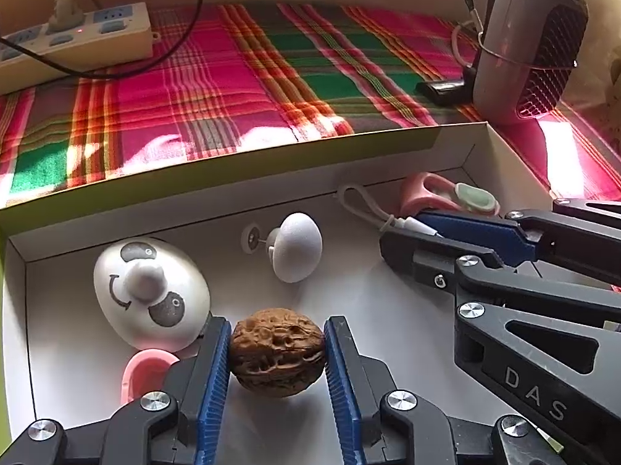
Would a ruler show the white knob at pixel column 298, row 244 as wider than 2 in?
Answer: no
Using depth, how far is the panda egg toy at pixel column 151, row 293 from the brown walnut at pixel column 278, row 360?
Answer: 4.5 cm
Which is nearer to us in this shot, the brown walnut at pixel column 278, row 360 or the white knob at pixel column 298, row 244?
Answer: the brown walnut
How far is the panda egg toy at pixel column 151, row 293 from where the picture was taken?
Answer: 11.7 cm
